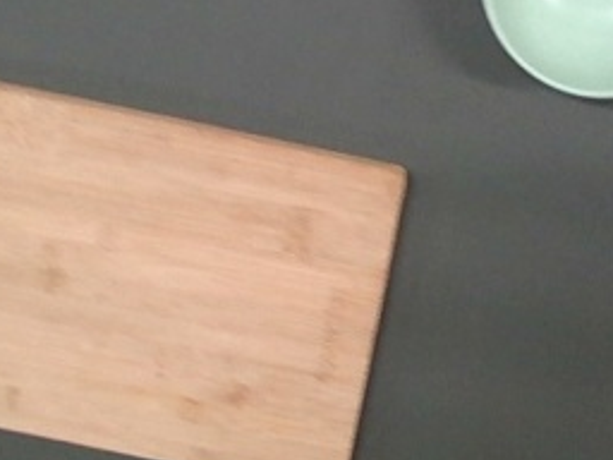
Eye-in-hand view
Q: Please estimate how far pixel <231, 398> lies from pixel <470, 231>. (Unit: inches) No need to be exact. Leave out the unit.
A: 8
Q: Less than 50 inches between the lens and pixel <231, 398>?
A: yes
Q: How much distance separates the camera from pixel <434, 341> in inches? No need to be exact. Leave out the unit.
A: 24
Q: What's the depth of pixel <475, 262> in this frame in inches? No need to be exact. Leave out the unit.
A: 23
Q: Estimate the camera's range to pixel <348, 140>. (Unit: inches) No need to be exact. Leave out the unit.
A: 23
